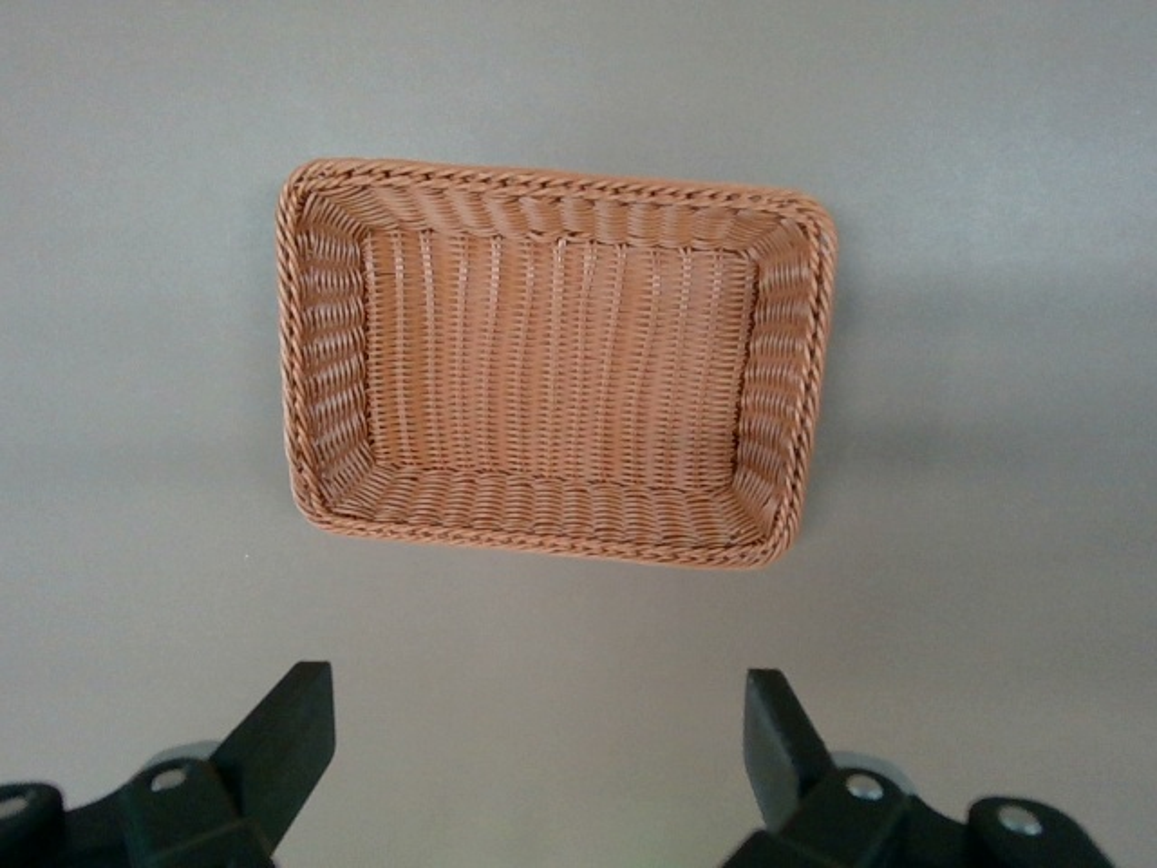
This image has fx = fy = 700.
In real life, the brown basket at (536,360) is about 34 cm long.
